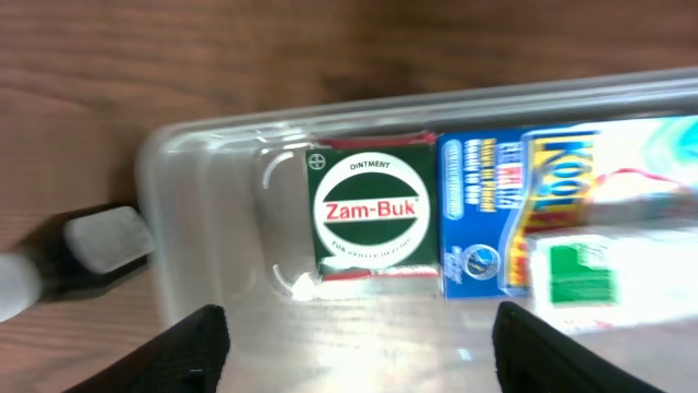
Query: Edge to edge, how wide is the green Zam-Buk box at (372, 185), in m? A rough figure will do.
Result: 0.06
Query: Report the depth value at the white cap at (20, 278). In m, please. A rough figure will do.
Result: 0.16
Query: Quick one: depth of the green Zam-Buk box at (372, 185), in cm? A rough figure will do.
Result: 17
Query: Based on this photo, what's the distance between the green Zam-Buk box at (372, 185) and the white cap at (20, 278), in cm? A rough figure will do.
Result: 16
